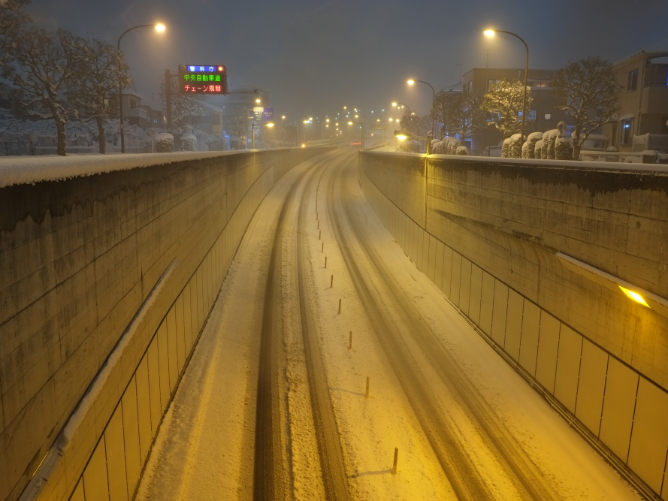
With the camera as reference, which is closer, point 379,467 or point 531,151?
point 379,467

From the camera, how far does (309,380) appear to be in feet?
60.9

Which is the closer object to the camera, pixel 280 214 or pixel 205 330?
pixel 205 330

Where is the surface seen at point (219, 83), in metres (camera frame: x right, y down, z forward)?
(-10.79, -15.66, 51.16)

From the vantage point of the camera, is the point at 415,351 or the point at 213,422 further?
the point at 415,351

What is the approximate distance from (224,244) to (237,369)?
1225cm

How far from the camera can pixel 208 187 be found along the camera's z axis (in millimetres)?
25036

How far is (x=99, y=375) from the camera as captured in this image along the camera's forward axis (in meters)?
9.72

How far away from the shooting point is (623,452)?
41.6 feet

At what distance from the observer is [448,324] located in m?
23.6

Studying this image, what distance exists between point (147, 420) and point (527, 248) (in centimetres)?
1290

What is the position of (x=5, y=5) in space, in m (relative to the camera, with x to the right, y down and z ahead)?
(-18.57, -13.86, 30.86)

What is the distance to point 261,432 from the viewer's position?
15.2 m

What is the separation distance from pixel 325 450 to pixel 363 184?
189 feet

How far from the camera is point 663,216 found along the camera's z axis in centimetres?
1159

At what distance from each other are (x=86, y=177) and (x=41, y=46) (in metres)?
43.5

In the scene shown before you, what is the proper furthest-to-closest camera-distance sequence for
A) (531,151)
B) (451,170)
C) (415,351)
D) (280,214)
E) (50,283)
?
(280,214)
(531,151)
(451,170)
(415,351)
(50,283)

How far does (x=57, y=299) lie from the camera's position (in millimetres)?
7948

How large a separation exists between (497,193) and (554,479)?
1128 centimetres

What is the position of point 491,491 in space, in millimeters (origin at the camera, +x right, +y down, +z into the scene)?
(3688, 5637, 12714)

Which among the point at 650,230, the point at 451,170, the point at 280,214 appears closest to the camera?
the point at 650,230

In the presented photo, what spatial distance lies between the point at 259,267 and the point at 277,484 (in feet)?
68.4

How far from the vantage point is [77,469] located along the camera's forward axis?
8232mm
